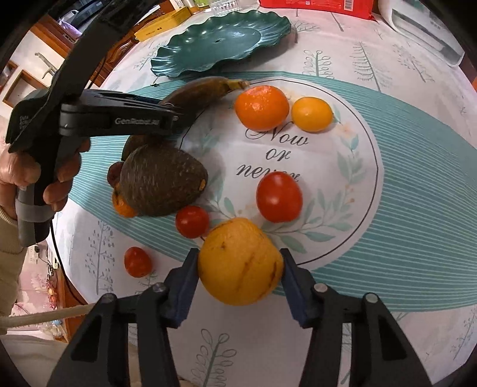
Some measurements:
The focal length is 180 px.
### Toward which side of the frame must the small tomato at <192, 221> be moved to get to the large red tomato at <278, 196>? Say left or right.
right

### Is the large red tomato at <278, 196> wider than 80 mm across?
nope

### In the image, to move the dark avocado to the smaller yellow-orange fruit at <311, 114>, is the direction down or up?
up

### Taking the large red tomato at <278, 196> as reference, does the dark avocado lie to the right or left of it in the picture?
left

### To place the smaller yellow-orange fruit at <311, 114> at the horizontal centre of the image, should we move it left or right?
left

### To drag the smaller yellow-orange fruit at <311, 114> across to the large red tomato at <278, 196>, does it go up or down in the image?
down

### Does the small tomato at <192, 221> span less than 10 mm in width?
nope

